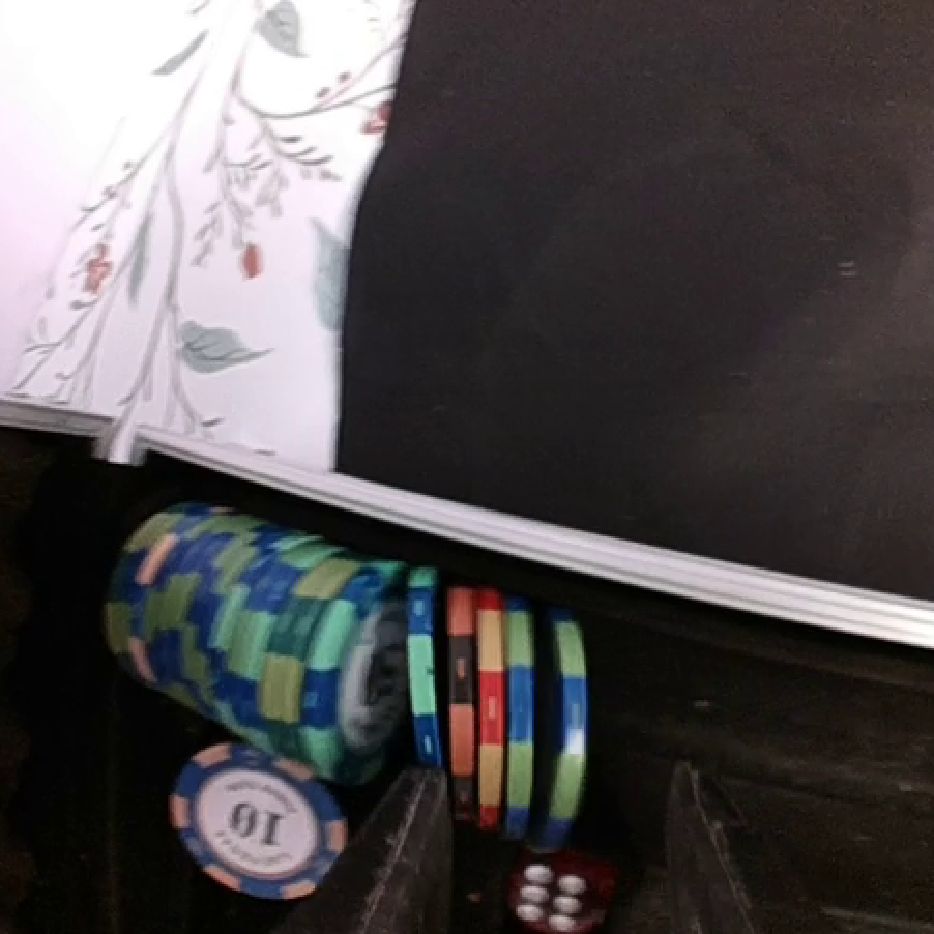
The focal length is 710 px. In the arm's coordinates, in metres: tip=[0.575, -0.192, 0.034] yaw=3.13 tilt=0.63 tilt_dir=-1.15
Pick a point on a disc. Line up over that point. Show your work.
Disc: at (261, 829)
Where the gripper would land: (559, 794)
Error right in the image: about -0.070 m
Error up in the image: about -0.027 m
Image right, in the arm's axes = (cos(yaw), sin(yaw)) = (cos(3.13), sin(3.13)) = (-1.000, 0.012)
Image up, in the arm's axes = (-sin(yaw), cos(yaw)) = (-0.012, -1.000)
Move = error right * image right + error up * image up = -0.070 * (-1.000, 0.012) + (-0.027) * (-0.012, -1.000) = (0.070, 0.026) m
Target = tip + move = (0.575, -0.192) + (0.070, 0.026) = (0.645, -0.166) m
Distance to move = sqrt(0.070^2 + 0.026^2) = 0.075 m
Lined up before moving (within 0.02 m)? 0.075 >= 0.02, so no
